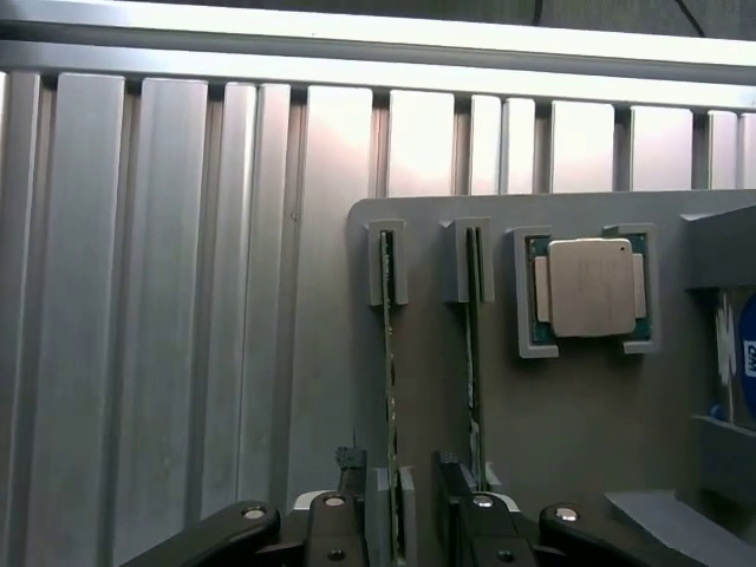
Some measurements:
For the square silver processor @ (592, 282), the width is 4.0 centimeters.
